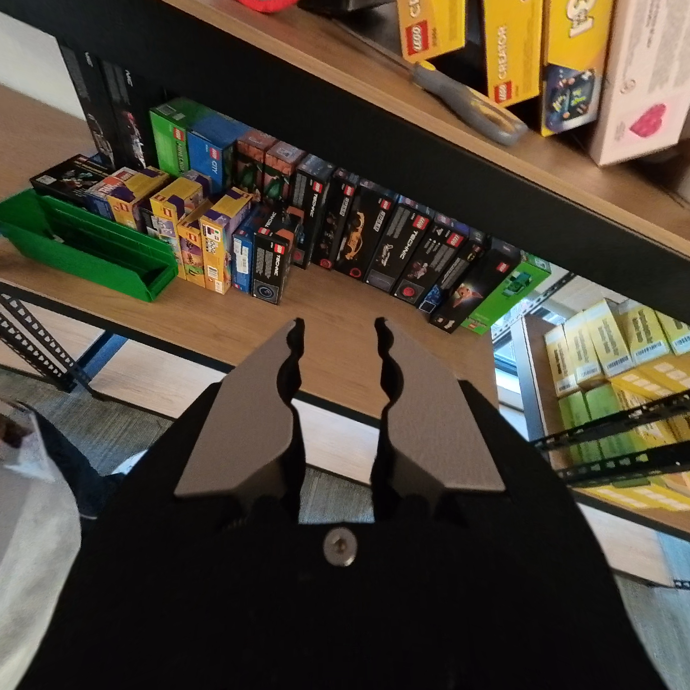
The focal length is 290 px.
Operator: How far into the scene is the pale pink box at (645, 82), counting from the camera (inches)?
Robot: 10.2 inches
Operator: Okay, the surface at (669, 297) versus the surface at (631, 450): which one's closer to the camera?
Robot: the surface at (669, 297)
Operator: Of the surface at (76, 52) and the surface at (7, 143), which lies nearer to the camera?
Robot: the surface at (76, 52)
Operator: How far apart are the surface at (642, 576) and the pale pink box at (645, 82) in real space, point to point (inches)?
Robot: 74.5 inches
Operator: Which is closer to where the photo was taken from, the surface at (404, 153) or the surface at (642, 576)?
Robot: the surface at (404, 153)
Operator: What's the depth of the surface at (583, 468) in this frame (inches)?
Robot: 25.8 inches
